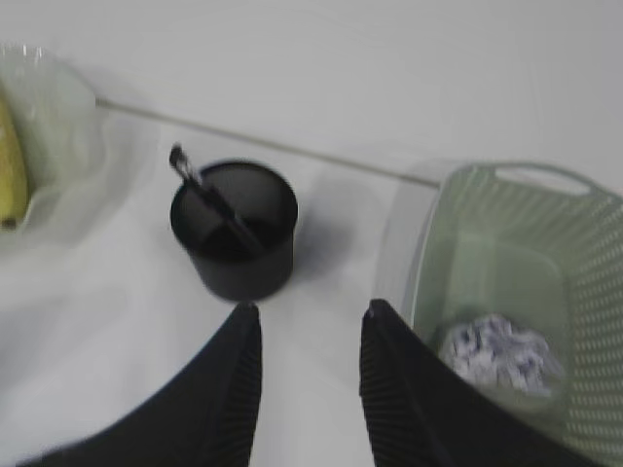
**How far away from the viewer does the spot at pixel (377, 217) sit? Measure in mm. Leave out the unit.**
428

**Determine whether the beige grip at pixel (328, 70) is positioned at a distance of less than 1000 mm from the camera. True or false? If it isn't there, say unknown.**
unknown

